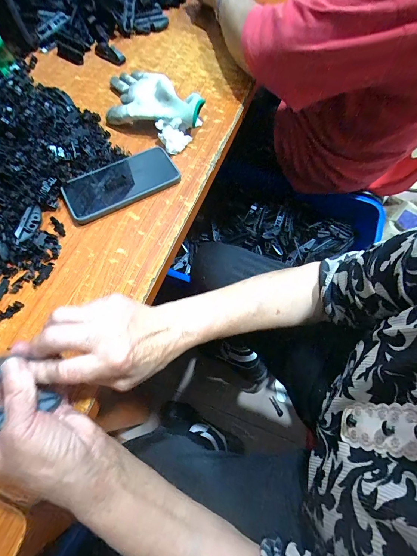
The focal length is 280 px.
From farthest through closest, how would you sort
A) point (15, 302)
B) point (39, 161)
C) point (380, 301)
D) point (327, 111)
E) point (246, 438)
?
point (246, 438)
point (327, 111)
point (39, 161)
point (15, 302)
point (380, 301)

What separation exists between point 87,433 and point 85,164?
0.38 meters

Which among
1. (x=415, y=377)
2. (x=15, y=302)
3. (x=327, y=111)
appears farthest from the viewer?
(x=327, y=111)

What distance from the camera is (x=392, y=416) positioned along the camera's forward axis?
23.5 centimetres

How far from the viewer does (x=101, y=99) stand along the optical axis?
0.51 metres

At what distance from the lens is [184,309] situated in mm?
321

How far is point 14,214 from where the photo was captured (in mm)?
378

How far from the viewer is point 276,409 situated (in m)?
0.84

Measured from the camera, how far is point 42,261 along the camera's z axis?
0.36 meters

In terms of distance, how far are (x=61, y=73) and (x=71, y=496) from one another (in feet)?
2.24

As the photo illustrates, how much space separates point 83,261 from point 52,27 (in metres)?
0.57

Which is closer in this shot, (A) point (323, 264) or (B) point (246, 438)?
(A) point (323, 264)

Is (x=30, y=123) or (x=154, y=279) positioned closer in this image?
(x=154, y=279)

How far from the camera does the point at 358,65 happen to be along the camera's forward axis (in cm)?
53.1

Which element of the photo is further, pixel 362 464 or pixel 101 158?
pixel 101 158

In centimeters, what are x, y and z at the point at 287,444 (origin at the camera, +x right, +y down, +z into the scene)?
(22.6, 47.5, 80.4)

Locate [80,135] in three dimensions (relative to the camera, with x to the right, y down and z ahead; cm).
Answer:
(-20.3, -22.6, 44.2)

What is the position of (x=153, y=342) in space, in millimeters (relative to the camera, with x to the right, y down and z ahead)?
(-54, 64, 276)

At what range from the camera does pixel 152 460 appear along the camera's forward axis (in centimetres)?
35.7

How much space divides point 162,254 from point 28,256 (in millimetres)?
174

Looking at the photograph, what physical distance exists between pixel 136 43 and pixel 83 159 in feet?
1.14

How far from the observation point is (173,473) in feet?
1.14

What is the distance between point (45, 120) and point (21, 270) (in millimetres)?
255
